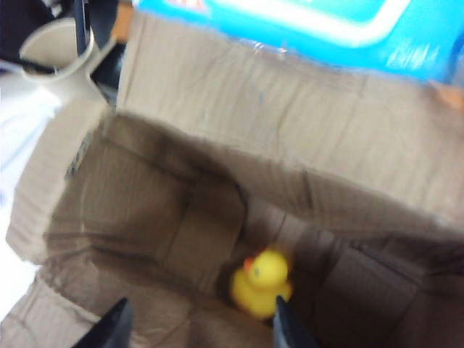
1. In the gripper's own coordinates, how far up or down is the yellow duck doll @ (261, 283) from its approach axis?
Down 10.5 centimetres
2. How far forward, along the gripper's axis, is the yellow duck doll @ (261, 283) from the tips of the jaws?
About 9.5 centimetres
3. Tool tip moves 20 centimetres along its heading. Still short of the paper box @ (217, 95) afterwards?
No
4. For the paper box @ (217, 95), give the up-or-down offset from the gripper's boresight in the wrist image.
Up 2.8 centimetres
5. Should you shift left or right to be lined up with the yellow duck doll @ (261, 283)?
Right
